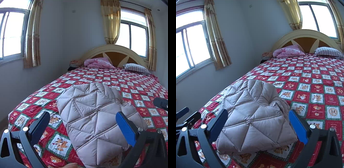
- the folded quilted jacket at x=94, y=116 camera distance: 22 cm
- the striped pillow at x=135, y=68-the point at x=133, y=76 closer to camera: the point at x=133, y=76
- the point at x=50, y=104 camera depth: 43 cm
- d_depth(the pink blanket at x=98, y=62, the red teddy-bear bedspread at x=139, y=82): 63 cm
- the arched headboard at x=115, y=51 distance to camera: 170 cm
